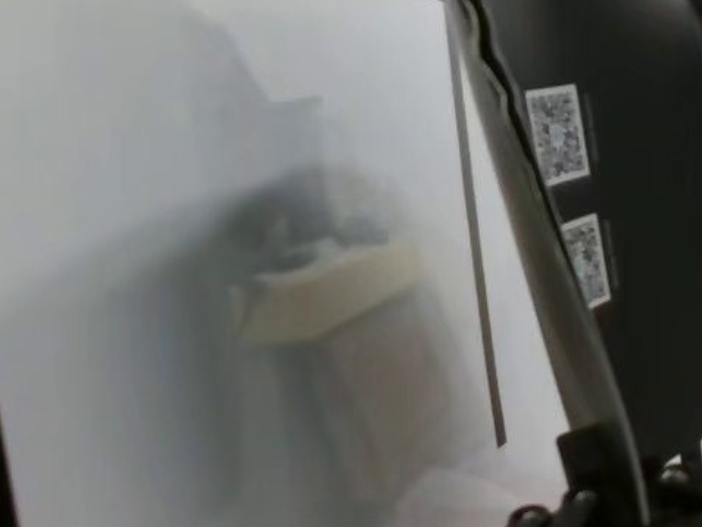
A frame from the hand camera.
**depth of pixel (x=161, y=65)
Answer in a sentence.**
Pixel (x=161, y=65) sits about 7.3 inches away.

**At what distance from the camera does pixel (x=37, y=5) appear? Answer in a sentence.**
That's 6.1 inches.

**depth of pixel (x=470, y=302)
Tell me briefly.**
14.5 inches or so.

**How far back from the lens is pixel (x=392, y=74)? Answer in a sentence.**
It's about 12.1 inches away.

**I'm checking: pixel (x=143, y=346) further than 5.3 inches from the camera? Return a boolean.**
true

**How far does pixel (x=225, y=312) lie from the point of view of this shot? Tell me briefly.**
Looks like 7.8 inches.

